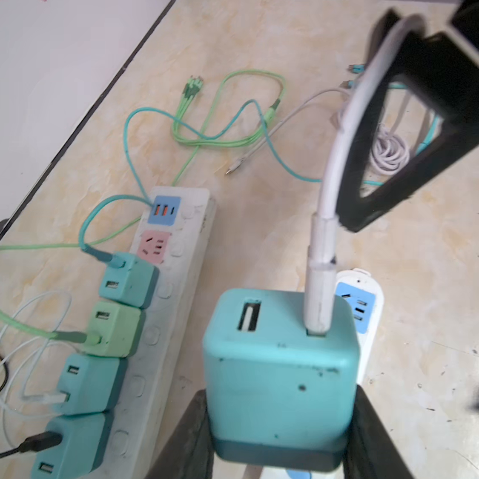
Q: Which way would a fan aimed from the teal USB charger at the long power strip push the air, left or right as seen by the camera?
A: Left.
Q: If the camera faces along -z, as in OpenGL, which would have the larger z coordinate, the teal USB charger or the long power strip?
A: The teal USB charger.
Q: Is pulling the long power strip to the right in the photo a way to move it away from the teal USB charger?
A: No.
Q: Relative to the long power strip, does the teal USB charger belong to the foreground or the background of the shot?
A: The foreground.
